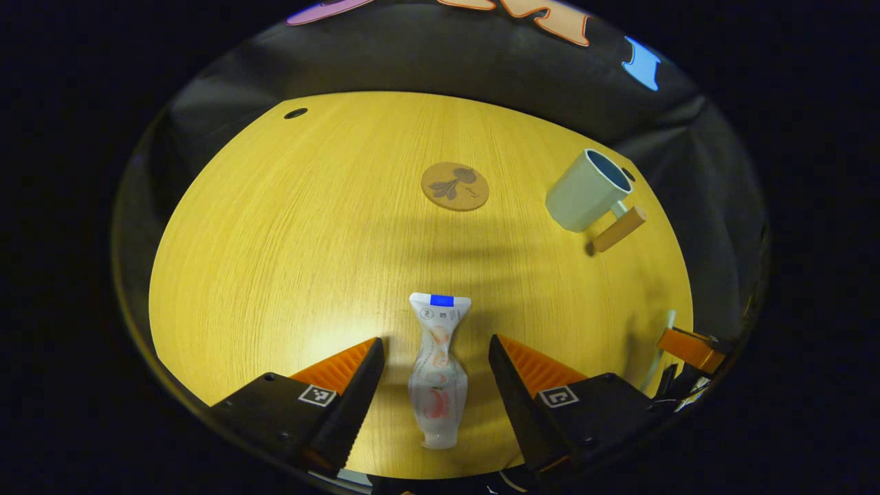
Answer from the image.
(1) Toward the white toothpaste tube: does the round cork coaster at (454, 183) go closer to the camera or farther from the camera?
Options: closer | farther
Solution: closer
(2) If the robot picked up the white toothpaste tube, which horizontal direction would it need to carry it to reach the cup?
Options: left | right
Solution: right
(3) if the fingers only open to 5cm, is the round cork coaster at (454, 183) too wide for them?
Options: Yes | No
Solution: Yes
(4) To get to the round cork coaster at (454, 183) in this view, which way must the cup slide, left or right?
Options: right | left
Solution: left
(5) For the white toothpaste tube to reach the round cork coaster at (454, 183), which vertical direction in the image does it need to move?
Options: down | up
Solution: up
(6) As seen in the frame, should the white toothpaste tube be carried up or down to reach the cup?
Options: down | up
Solution: up
